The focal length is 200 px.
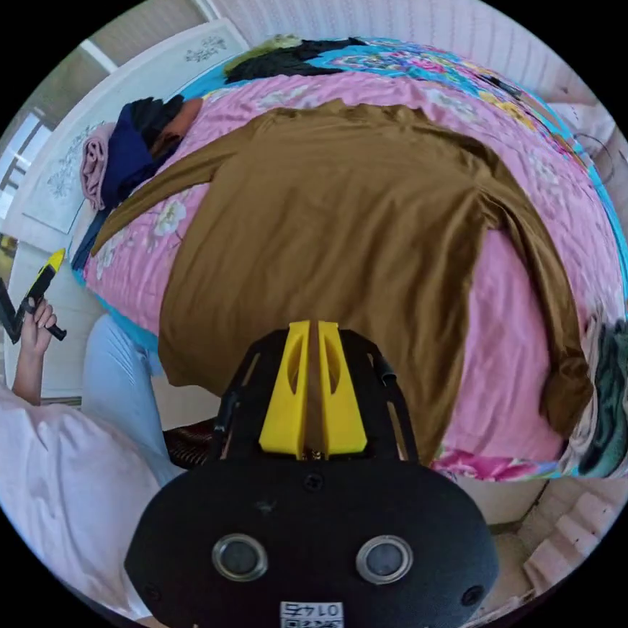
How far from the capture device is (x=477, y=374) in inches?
6.16

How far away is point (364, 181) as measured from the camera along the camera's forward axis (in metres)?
0.206

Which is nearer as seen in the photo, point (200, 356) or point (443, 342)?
point (443, 342)

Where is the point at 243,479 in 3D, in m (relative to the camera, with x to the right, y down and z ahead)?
(-0.019, 0.045, 0.042)

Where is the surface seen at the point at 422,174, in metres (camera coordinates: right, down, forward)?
(0.131, -0.169, 0.192)

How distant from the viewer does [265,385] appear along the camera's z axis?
0.250 ft

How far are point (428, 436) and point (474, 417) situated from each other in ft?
0.173

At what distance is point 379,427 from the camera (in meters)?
0.061

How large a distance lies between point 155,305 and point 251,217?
0.204m

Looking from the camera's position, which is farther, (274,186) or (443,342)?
(274,186)

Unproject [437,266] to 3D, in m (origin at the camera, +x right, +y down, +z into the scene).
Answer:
(0.119, -0.046, 0.173)

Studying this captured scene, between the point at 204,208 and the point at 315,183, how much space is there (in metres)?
0.158

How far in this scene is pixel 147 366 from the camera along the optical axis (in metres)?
0.332

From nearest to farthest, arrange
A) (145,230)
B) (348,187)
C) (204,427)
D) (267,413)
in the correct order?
(267,413) < (348,187) < (145,230) < (204,427)

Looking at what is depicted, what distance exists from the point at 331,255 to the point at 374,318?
7.6cm

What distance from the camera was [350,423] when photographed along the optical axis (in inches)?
2.48

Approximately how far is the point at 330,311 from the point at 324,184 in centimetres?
15.7

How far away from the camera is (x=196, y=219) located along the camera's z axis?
237 millimetres

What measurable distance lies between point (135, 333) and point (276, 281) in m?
0.334

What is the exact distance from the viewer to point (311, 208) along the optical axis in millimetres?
214

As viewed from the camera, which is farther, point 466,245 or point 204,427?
point 204,427

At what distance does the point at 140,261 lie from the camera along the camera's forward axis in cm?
27.8

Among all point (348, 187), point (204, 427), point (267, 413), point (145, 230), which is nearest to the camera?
point (267, 413)
